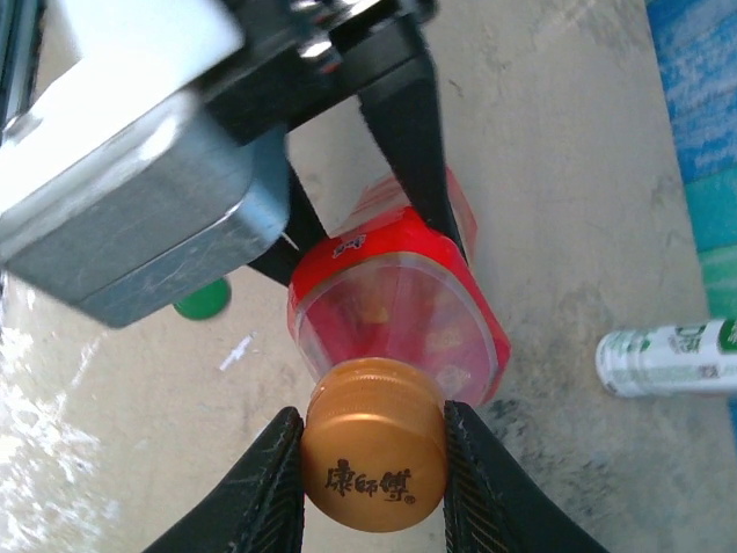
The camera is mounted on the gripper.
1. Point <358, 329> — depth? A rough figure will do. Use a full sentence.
Seen from the camera, point <358, 329> lies at a depth of 116 mm.
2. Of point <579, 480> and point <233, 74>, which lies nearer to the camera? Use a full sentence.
The nearer to the camera, of point <579, 480> and point <233, 74>, is point <233, 74>.
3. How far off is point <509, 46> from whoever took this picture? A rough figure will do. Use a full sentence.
The picture puts point <509, 46> at a depth of 524 mm.
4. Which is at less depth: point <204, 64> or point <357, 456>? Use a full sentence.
Between point <357, 456> and point <204, 64>, the nearer to the camera turns out to be point <204, 64>.
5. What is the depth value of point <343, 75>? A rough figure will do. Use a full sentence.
Seen from the camera, point <343, 75> lies at a depth of 109 mm.
